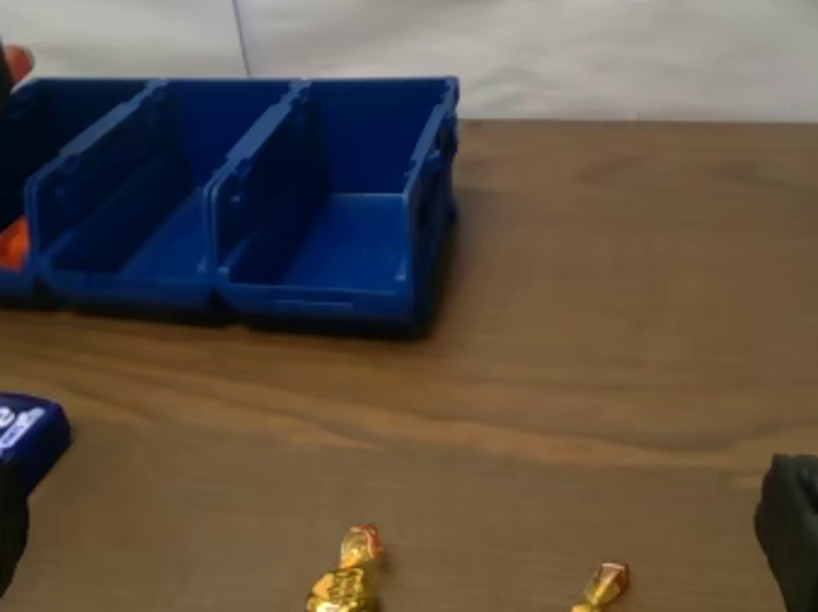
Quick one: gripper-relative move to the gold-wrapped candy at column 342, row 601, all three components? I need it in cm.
2.1 to the left, 16.1 down, 9.4 forward

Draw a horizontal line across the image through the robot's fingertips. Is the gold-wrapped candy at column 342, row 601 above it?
no

